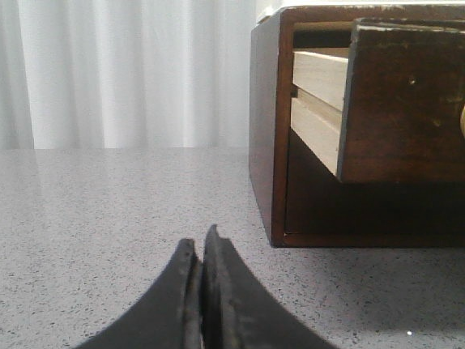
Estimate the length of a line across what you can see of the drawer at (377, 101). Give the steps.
True size ≈ 7.8 cm
Edge pixels: (377, 19), (377, 181)
Size in the image = 181 - 19 = 162 px
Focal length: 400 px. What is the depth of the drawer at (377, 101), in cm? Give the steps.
Depth = focal length · true size / size in the image = 400 · 7.8 / 162 = 19.3 cm
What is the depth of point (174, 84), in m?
0.749
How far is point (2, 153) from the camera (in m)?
0.783
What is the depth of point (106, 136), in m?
0.785
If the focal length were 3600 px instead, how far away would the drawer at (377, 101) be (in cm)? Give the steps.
Depth = focal length · true size / size in the image = 3600 · 7.8 / 162 = 173.3 cm
